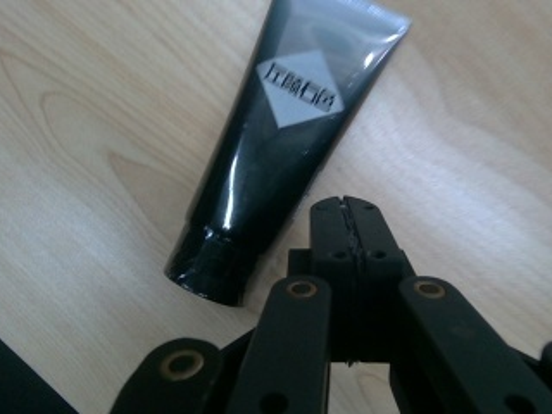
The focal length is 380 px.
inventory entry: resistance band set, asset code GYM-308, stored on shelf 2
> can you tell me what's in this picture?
a dark squeeze tube with a pale diamond-shaped label lies on a light wood-grain surface, with a black robotic gripper in front of it.
> Checking: how far is pixel (135,137) from my camera right now?
18.2 cm
> How far away from the viewer does the black tube at pixel (278,147) sit?
15.0 cm
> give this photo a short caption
black gripper near a dark tube
> Pixel (485,171) is it farther from camera than pixel (318,282)? Answer yes or no.
Yes
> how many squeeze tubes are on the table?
just one
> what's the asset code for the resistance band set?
GYM-308
